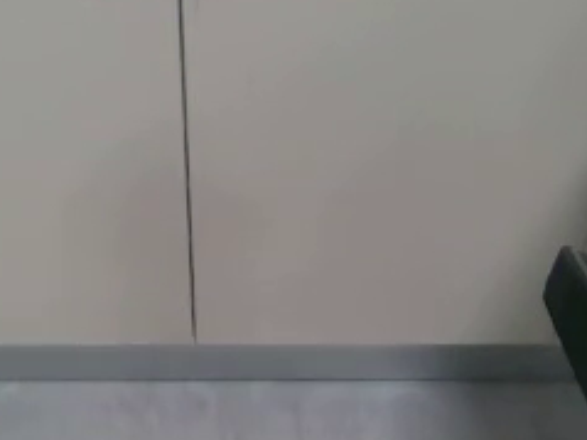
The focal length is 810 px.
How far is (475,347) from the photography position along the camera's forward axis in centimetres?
104.3

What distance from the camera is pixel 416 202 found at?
33.80 inches

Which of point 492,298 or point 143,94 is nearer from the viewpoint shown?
point 143,94

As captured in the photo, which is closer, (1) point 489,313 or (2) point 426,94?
(2) point 426,94

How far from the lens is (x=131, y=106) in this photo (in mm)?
763

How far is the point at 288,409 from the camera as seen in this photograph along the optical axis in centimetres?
101.3

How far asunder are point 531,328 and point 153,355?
46.4 cm

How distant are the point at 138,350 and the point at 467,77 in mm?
512

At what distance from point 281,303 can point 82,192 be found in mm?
264

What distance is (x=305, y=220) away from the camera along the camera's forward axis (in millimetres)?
859

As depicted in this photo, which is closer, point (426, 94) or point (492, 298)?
point (426, 94)

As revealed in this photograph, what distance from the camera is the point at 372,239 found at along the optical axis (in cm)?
88.2

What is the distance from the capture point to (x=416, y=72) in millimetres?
773

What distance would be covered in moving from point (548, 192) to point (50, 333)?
573mm

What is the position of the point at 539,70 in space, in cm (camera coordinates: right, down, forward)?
(22.1, -13.5, 78.3)

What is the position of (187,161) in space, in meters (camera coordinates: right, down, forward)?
(-0.108, -0.058, 0.804)

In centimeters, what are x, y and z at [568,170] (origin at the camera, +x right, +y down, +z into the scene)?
(27.3, -4.6, 85.0)

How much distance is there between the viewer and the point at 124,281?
2.898 ft

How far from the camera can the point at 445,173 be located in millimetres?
839

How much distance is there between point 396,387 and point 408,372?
2.5 centimetres

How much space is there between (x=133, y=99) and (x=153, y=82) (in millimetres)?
26
